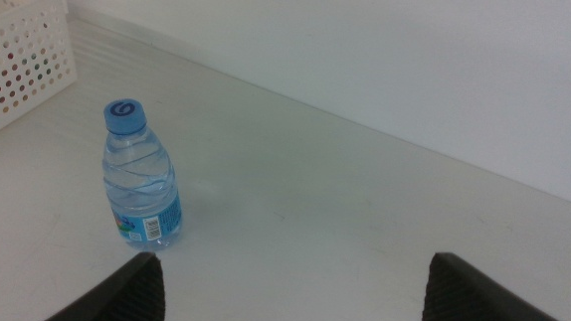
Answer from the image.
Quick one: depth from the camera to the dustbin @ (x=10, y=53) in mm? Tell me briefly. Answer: 543 mm, roughly.
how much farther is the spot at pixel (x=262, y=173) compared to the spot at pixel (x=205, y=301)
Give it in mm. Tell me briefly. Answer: The spot at pixel (x=262, y=173) sits 135 mm further back.
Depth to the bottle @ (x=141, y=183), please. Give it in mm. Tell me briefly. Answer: The bottle @ (x=141, y=183) sits about 394 mm away.
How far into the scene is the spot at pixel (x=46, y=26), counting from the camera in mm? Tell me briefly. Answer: 577 mm.
